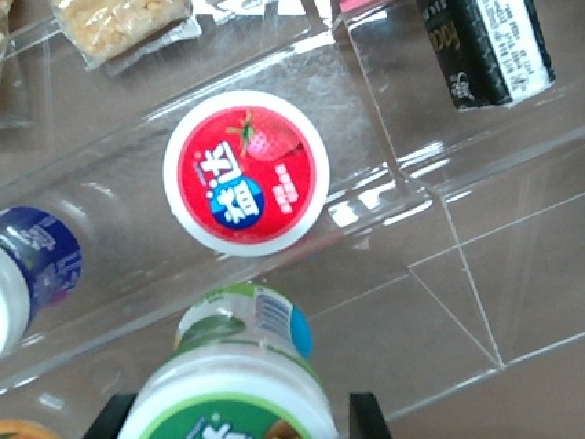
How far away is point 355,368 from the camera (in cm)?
36.6

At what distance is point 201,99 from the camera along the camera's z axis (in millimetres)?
332

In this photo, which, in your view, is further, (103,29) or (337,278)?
(337,278)

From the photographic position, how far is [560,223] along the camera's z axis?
0.352 m

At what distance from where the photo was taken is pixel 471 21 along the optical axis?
0.650 feet

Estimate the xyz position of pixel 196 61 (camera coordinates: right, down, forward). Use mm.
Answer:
(-60, -98, 329)

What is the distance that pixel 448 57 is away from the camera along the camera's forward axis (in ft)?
0.739

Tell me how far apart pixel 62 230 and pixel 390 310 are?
0.214 m

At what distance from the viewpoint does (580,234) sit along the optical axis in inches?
13.92

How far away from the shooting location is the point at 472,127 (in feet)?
1.115

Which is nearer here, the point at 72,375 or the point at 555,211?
the point at 72,375

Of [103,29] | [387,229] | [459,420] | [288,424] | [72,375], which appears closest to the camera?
[288,424]

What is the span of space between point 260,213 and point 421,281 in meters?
0.209

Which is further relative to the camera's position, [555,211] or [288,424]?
[555,211]

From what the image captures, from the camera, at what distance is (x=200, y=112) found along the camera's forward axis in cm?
17.1

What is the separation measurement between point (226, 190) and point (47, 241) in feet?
0.350

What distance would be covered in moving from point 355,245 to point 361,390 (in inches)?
4.10

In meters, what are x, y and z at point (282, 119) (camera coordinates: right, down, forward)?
(-0.003, -0.033, 0.173)

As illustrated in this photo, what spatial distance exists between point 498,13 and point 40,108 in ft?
0.890

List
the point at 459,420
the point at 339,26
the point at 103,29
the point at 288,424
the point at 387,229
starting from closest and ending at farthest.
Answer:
1. the point at 288,424
2. the point at 103,29
3. the point at 339,26
4. the point at 387,229
5. the point at 459,420

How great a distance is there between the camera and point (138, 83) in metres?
0.330

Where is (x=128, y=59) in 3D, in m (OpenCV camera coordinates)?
(-0.101, -0.098, 0.326)

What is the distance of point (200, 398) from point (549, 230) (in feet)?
0.990
